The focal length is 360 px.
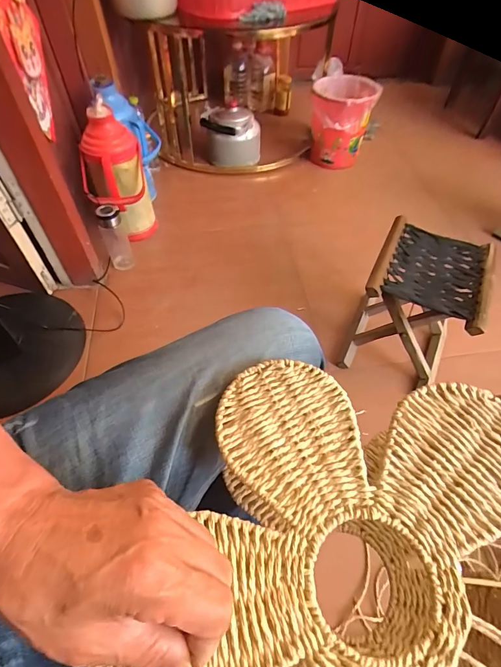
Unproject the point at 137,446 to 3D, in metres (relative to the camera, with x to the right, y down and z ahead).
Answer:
(-0.101, 0.101, 0.322)

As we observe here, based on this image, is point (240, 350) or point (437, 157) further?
point (437, 157)

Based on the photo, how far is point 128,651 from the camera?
19.4 centimetres

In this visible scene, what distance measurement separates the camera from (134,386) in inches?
13.44

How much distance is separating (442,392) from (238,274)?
0.887 meters

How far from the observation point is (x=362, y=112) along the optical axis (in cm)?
126.0

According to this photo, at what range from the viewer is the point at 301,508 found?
0.879 ft

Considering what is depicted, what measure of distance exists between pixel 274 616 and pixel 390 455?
13.8 centimetres

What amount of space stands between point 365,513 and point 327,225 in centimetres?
109.6

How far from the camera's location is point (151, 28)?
42.69 inches

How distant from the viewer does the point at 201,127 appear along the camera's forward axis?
4.425 ft

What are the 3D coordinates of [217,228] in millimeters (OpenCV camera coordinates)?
(-111, -352, 1213)

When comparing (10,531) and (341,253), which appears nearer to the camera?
(10,531)

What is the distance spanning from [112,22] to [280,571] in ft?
4.981

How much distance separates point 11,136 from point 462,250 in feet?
3.169

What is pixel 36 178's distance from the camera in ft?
2.639

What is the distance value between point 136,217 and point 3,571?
3.549 feet

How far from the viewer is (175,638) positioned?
0.206 m

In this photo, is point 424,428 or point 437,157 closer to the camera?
point 424,428

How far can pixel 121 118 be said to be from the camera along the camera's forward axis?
1.052 m

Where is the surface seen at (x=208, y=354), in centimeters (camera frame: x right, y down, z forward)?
(-4.1, 2.0, 35.0)

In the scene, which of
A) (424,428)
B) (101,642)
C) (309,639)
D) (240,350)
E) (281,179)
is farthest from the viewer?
(281,179)

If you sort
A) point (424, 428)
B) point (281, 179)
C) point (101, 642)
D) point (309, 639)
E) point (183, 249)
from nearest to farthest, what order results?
point (101, 642) → point (309, 639) → point (424, 428) → point (183, 249) → point (281, 179)
